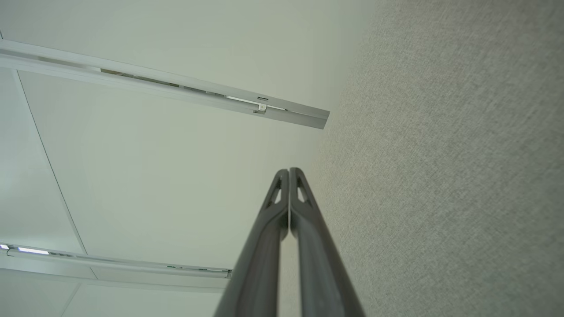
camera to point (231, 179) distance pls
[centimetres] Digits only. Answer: 91.6
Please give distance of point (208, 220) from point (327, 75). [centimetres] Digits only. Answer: 83.9
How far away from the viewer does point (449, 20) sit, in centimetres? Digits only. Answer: 17.7
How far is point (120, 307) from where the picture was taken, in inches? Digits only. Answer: 43.9
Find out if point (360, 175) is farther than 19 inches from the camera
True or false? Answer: False.
